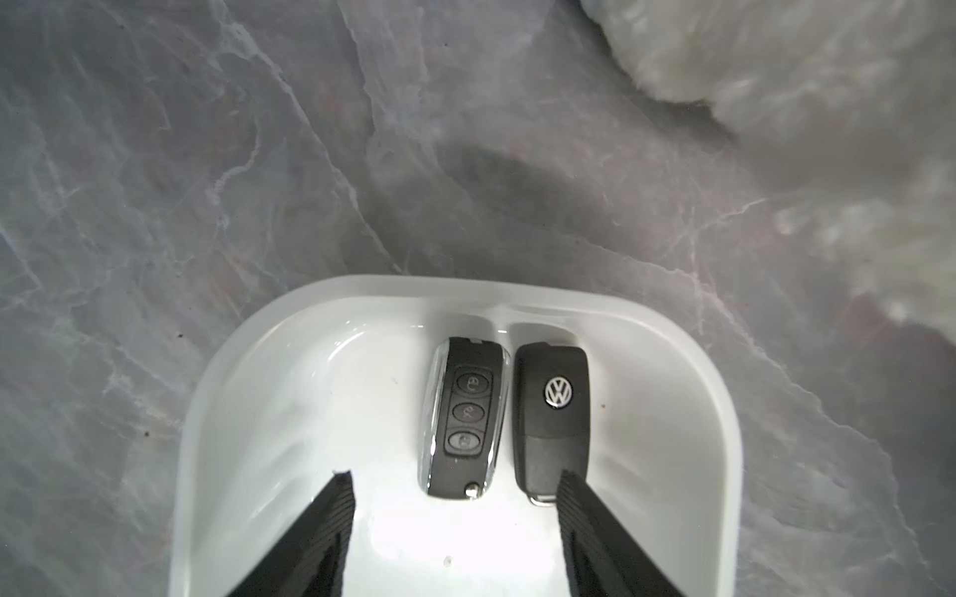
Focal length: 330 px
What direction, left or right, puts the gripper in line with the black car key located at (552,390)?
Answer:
I'd say right.
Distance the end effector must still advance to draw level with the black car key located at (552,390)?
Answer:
The black car key located at (552,390) is 2.0 inches ahead.
